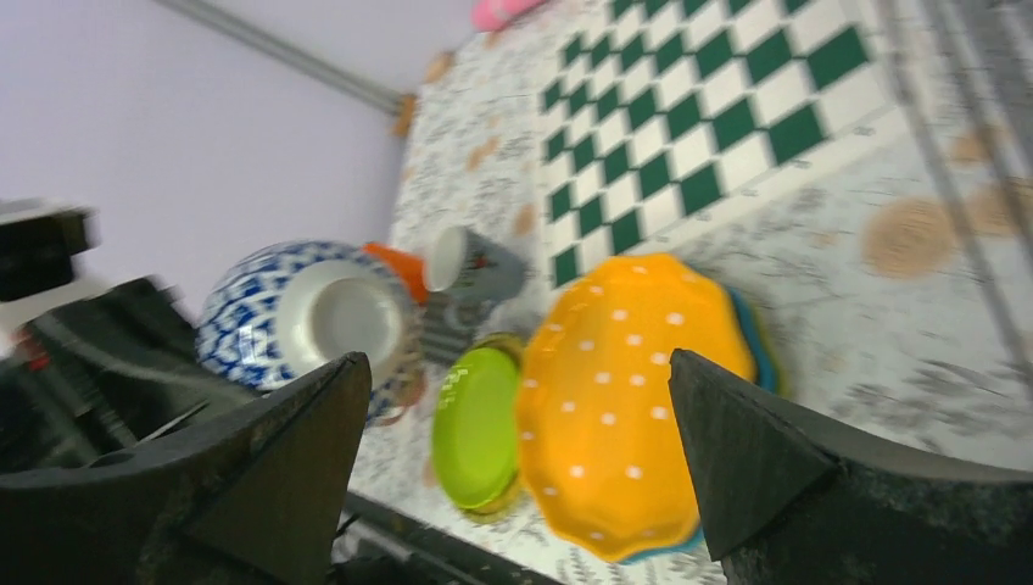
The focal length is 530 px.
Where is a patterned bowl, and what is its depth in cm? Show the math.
Position in the image: (310, 304)
Edges: (211, 292), (418, 349)
Span in pixels = sqrt((418 - 211)^2 + (349 - 292)^2) = 215 px
Real span: about 10.5 cm
Depth = focal length * real span / span in pixels = 530 * 10.5 / 215 = 25.9 cm
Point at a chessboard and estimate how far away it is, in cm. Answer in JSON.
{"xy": [715, 100], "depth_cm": 40.8}
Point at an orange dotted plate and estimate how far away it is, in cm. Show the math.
Position in the image: (604, 468)
Edges: (573, 541), (678, 262)
Span in pixels = sqrt((678 - 573)^2 + (541 - 262)^2) = 298 px
Real span: about 18.9 cm
Depth = focal length * real span / span in pixels = 530 * 18.9 / 298 = 33.6 cm
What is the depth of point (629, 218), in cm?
45.0
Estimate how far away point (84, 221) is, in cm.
27.6
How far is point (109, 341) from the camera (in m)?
0.249
